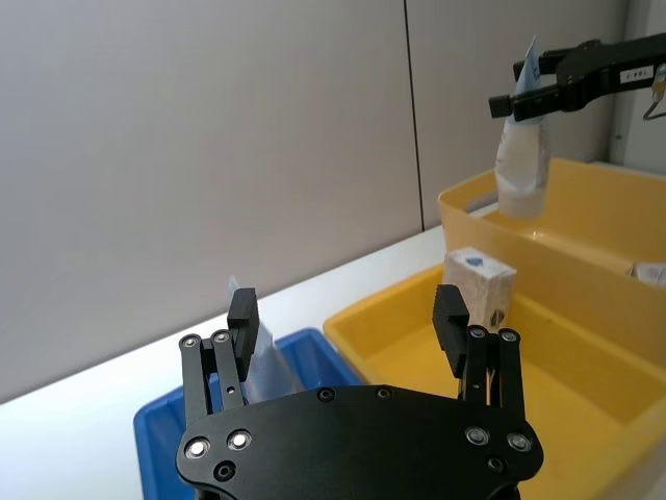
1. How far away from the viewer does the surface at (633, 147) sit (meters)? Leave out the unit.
0.783
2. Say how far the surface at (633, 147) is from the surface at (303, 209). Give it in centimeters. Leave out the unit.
67.1
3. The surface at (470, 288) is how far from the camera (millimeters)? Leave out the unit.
391
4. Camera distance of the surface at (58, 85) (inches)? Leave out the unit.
15.2
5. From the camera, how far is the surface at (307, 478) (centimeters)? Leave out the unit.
10.1
